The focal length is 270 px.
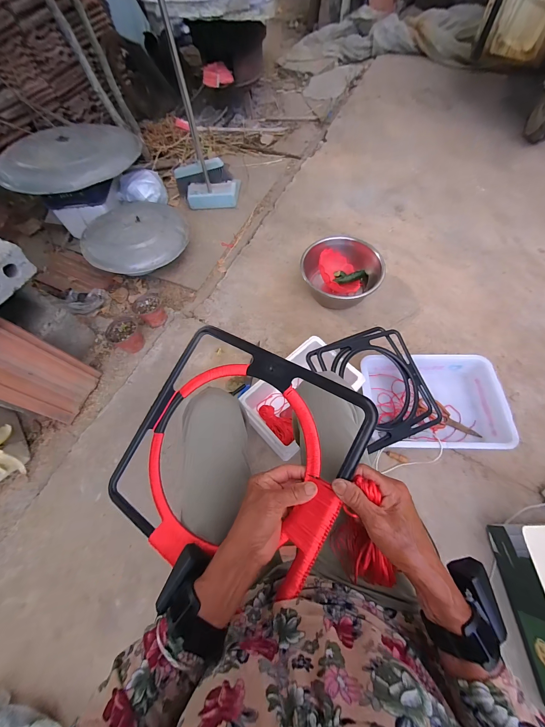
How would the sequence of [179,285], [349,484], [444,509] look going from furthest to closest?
[179,285] > [444,509] > [349,484]

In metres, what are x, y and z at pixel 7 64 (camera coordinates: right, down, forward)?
(-1.338, -1.508, 1.373)

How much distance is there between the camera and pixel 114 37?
69.70 inches

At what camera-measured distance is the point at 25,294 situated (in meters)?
0.805

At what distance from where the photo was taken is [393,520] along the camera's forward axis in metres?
0.286

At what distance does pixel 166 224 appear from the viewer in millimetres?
1165

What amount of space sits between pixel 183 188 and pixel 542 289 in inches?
67.35

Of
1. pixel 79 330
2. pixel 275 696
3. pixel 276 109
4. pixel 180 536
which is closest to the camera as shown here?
pixel 275 696

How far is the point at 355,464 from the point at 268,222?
1.333 meters

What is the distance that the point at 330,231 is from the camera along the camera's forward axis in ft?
4.271

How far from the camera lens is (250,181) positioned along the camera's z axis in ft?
5.138

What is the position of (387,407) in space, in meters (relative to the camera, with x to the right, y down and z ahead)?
(0.398, 0.151, 0.926)

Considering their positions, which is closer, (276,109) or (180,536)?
(180,536)

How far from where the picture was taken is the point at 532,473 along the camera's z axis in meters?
0.834

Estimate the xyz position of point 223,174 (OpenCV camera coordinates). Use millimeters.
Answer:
(-252, -964, 1384)

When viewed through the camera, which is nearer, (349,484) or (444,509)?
(349,484)

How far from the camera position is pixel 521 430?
0.890 metres

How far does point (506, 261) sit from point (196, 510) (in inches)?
57.39

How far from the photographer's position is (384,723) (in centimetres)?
18.1

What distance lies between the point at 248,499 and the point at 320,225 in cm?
133.1

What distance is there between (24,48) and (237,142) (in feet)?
3.722

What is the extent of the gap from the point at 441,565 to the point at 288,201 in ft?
5.170

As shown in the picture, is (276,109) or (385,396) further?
(276,109)
